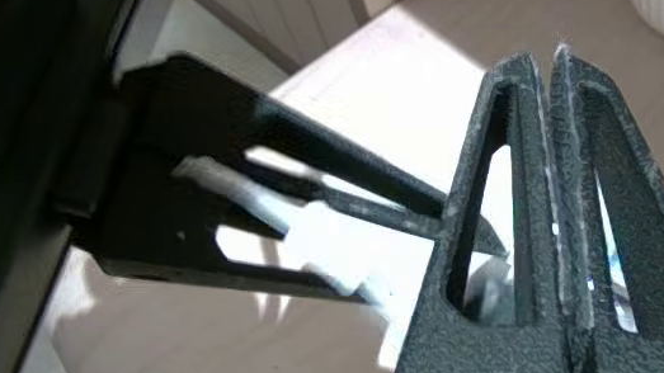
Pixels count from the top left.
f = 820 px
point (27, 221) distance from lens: 12.0 centimetres
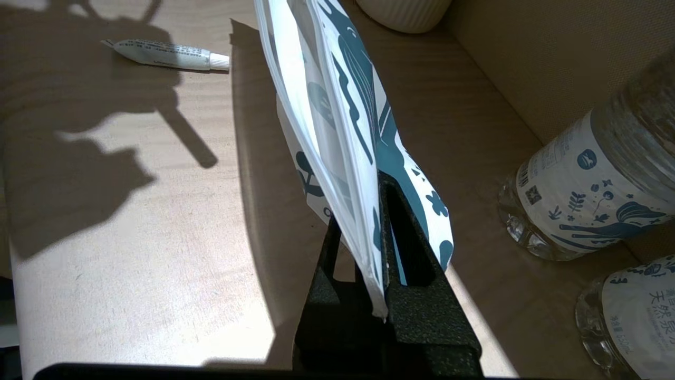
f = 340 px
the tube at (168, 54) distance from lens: 21.0 centimetres
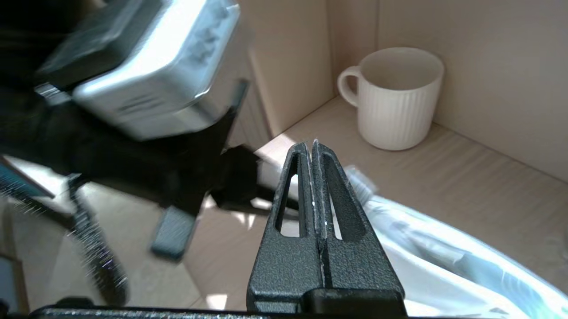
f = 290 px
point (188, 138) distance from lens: 13.6 centimetres
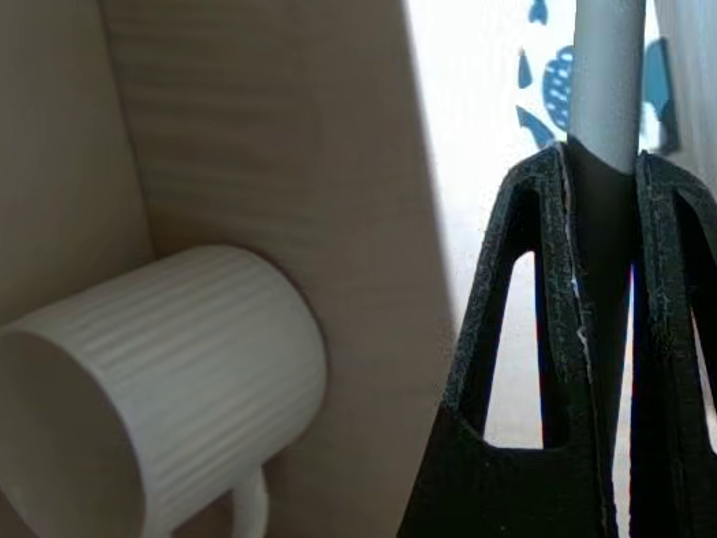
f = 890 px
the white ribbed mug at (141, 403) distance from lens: 30.2 centimetres
